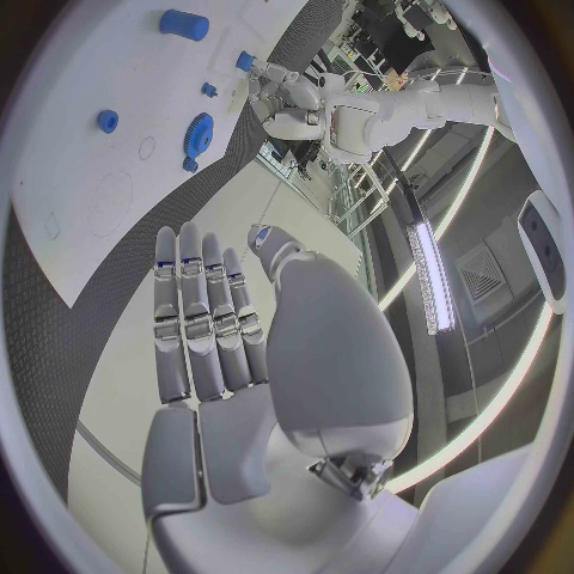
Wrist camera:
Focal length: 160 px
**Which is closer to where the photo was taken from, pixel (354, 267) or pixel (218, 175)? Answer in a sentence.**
The nearer one is pixel (218, 175).

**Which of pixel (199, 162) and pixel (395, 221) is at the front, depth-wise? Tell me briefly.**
Pixel (199, 162), I think.

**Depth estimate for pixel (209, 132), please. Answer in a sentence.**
It's 19.4 centimetres away.

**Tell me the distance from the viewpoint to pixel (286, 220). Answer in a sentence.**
It's about 106.6 centimetres away.

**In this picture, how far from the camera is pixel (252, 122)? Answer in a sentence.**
Its depth is about 37.5 centimetres.

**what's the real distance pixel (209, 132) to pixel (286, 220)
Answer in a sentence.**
It's about 89.9 centimetres.

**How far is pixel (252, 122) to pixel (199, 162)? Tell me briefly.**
Best guess: 23.4 centimetres.

